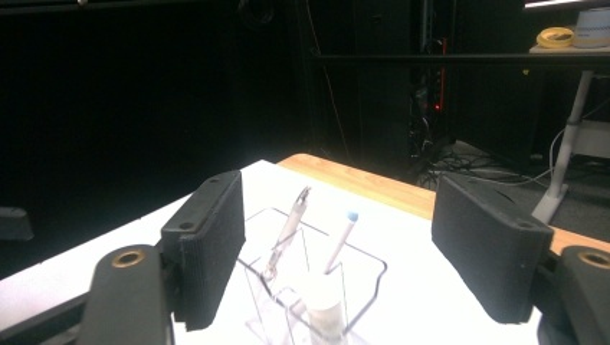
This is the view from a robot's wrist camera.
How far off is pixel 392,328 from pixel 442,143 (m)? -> 1.90 m
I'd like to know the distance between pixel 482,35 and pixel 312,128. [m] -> 1.10 m
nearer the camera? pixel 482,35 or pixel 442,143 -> pixel 482,35
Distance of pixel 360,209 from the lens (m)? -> 0.45 m
